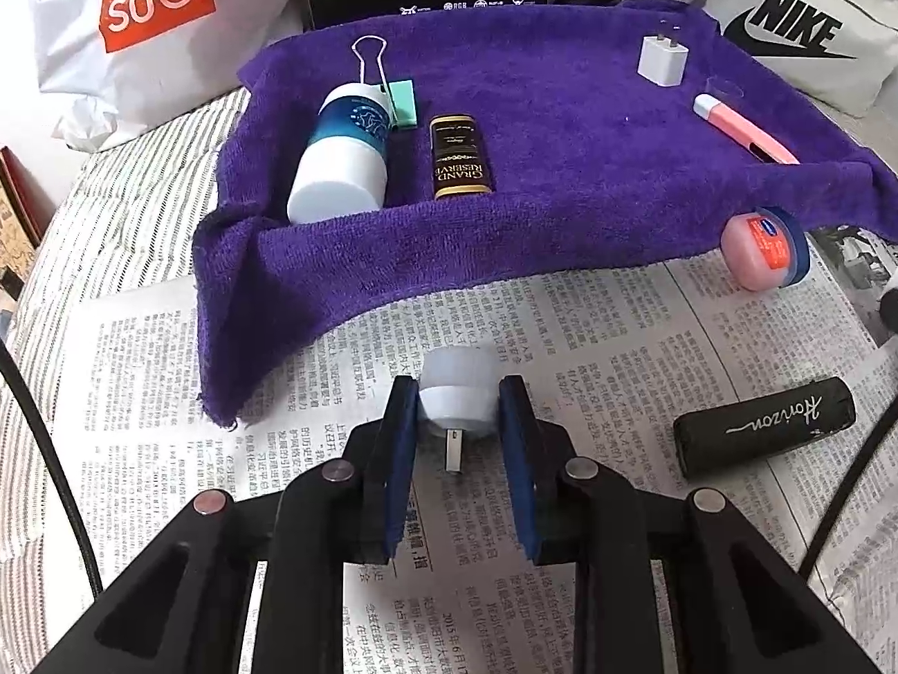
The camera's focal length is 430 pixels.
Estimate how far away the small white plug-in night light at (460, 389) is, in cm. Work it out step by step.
Physical size ~ 3.4 cm
Edges: (460, 345), (460, 469)
Size in the image = 469 - 345 = 124 px
Distance = focal length * physical size / size in the image = 430 * 3.4 / 124 = 11.8 cm
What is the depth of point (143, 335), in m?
0.14
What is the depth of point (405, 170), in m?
0.19
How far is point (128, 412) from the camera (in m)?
0.12
